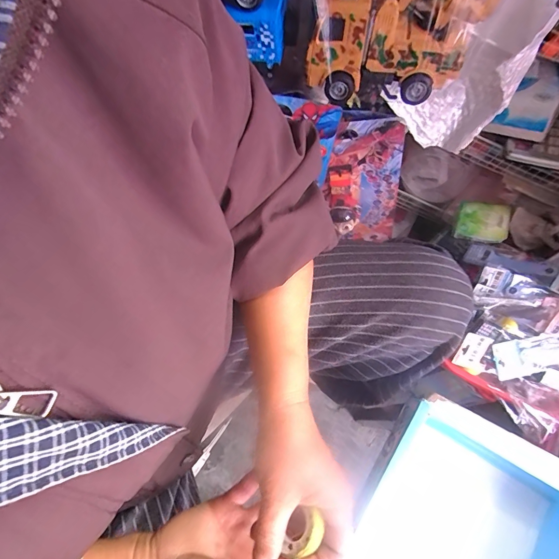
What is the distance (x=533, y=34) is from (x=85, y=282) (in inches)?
17.62

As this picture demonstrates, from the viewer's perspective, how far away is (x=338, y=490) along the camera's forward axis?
244 millimetres

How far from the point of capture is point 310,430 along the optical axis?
27.0 cm

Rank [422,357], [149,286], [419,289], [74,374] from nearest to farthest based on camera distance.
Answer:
1. [74,374]
2. [149,286]
3. [419,289]
4. [422,357]

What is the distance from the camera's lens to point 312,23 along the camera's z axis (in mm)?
356

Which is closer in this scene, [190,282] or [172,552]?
[190,282]

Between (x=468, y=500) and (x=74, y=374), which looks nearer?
(x=74, y=374)

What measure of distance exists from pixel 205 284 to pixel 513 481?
0.378 m

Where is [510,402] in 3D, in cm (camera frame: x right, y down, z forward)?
(33.1, 17.7, 49.8)

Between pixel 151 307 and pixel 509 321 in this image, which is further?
pixel 509 321

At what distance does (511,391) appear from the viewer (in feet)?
1.656

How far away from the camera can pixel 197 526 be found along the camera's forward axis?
28.8 centimetres

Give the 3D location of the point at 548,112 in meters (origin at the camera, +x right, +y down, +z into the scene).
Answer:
(0.321, -0.198, 0.437)

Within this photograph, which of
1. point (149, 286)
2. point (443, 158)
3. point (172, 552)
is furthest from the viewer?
point (443, 158)

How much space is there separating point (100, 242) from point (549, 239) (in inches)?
24.19

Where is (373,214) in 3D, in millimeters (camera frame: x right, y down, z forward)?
(155, -106, 591)

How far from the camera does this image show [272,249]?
11.37 inches

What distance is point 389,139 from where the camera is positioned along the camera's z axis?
0.458m

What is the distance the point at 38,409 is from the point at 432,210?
0.649 m

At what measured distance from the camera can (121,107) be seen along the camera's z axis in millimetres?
157

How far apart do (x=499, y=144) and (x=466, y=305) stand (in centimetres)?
28.6

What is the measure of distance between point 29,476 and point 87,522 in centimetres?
8.3

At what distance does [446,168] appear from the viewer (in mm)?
569
